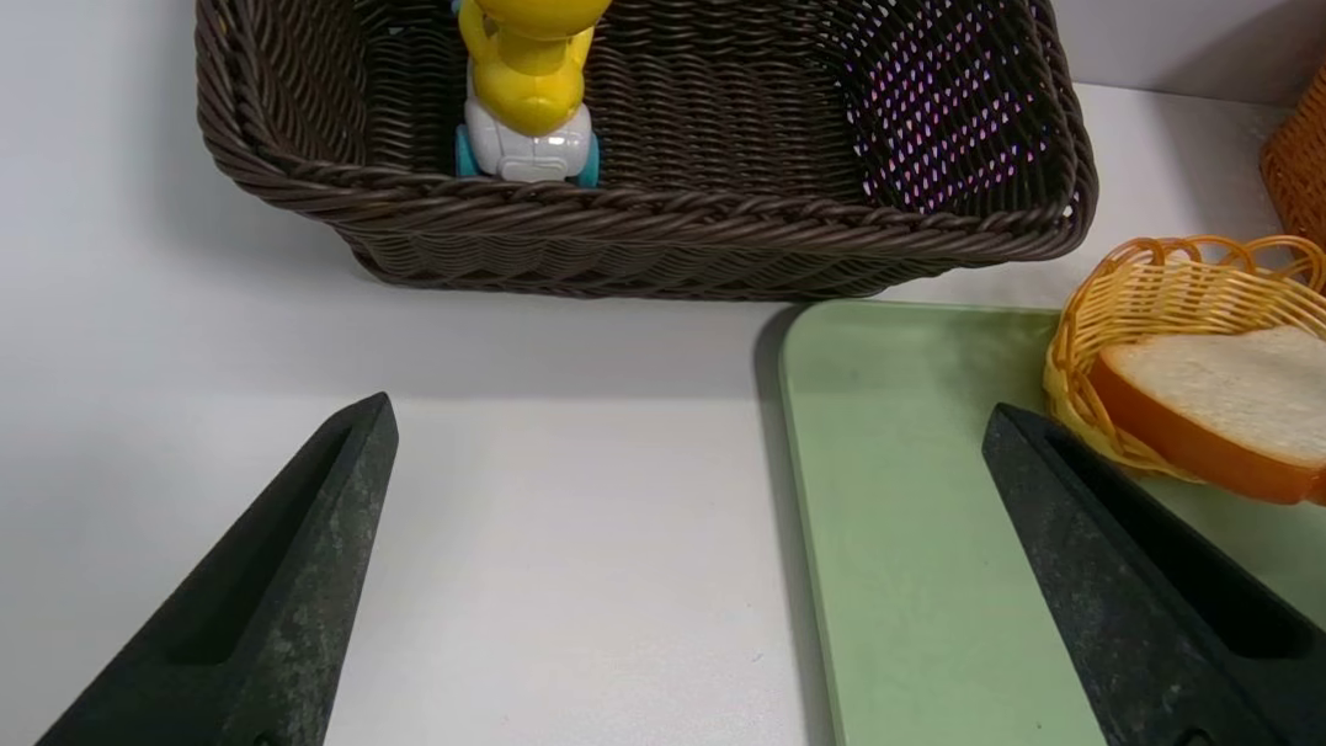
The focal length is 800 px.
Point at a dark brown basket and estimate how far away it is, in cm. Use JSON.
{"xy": [843, 137], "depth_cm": 39.0}
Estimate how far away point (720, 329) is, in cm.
34.8
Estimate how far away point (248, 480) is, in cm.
28.6
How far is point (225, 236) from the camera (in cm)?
32.0
